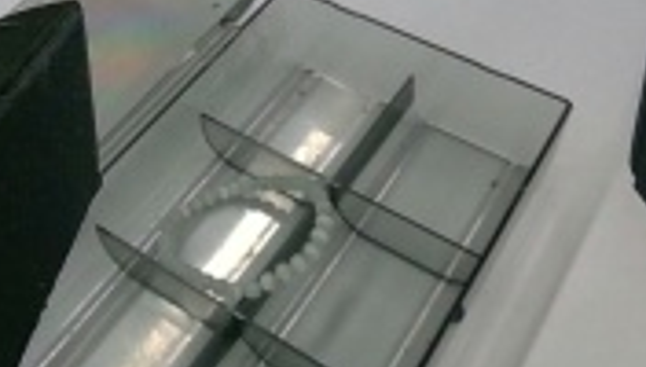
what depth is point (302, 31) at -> ~32.8 cm.
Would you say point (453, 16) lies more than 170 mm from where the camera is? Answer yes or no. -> Yes.
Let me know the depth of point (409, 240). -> ~28.4 cm.
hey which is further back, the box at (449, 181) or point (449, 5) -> Point (449, 5).
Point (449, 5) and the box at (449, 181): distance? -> ~10.2 cm.
